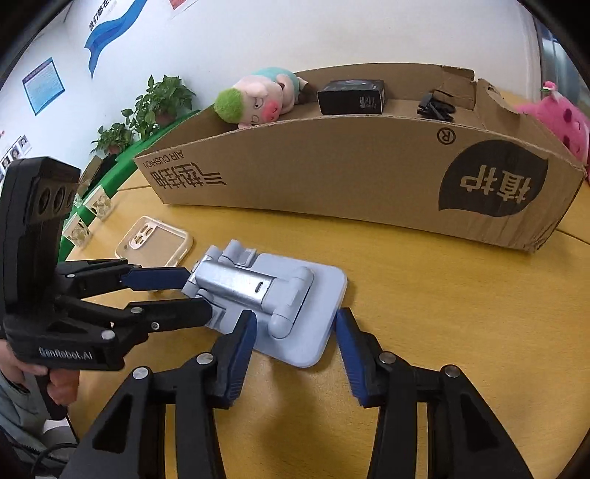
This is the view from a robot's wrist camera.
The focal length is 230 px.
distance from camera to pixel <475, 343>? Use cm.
9.2 centimeters
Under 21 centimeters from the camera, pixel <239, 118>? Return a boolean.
false
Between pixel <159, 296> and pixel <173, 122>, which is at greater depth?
pixel <173, 122>
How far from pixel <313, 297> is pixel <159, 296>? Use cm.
15.0 centimeters
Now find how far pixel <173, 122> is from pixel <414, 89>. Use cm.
131.9 centimeters
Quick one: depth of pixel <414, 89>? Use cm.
28.4 centimeters
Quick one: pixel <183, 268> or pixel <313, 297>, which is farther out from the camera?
pixel <183, 268>
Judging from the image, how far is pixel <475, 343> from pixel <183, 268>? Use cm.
21.6 centimeters
